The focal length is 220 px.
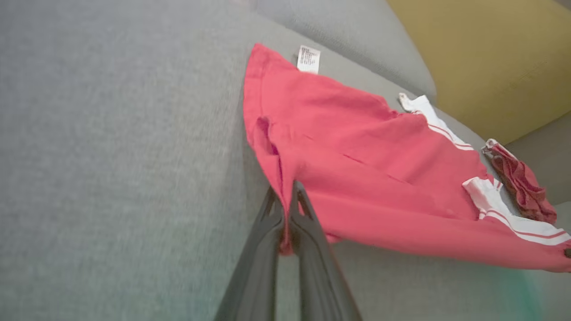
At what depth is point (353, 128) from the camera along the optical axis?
0.777 feet

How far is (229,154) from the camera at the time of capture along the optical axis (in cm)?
16.3

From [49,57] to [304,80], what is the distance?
0.698 feet

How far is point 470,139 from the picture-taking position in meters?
0.479

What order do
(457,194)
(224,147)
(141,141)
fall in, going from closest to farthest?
(141,141) → (224,147) → (457,194)

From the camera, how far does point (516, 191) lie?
377 millimetres

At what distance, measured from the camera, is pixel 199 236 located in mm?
131

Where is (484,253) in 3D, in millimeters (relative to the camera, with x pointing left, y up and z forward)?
(-169, -70, 177)

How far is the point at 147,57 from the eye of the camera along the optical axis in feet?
0.566

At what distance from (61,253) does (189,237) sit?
0.197 ft

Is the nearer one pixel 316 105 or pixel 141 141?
pixel 141 141

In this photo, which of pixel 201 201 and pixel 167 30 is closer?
pixel 201 201

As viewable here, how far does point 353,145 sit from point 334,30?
41.5 cm

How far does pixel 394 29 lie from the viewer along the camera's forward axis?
68.9 centimetres

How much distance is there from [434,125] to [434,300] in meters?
0.266

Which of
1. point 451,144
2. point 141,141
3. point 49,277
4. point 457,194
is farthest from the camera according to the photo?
point 451,144

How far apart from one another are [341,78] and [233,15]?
16.4 cm

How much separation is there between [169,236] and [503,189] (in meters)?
0.555

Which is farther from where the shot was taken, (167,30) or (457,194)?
(457,194)

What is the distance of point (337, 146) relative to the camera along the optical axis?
0.695 ft

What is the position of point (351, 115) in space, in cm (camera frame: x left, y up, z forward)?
(-7.7, 6.4, 25.2)

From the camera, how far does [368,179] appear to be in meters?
0.174

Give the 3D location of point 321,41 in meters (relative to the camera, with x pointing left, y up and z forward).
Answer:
(-0.083, 0.299, 0.497)
